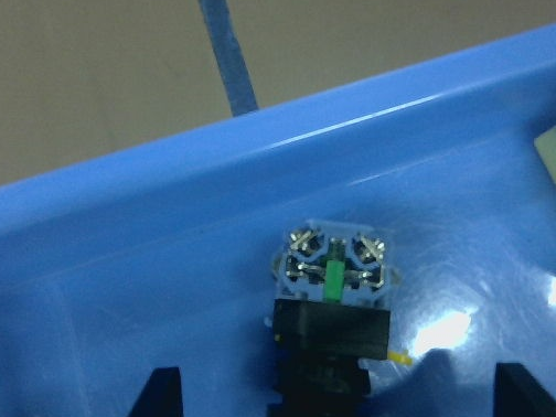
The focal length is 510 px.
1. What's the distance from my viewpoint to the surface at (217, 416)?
158 mm.
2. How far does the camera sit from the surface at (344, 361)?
140 mm.
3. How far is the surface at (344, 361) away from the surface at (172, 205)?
68 mm.
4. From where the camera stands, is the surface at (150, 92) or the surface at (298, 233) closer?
The surface at (298, 233).
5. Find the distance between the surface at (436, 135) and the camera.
166 mm.
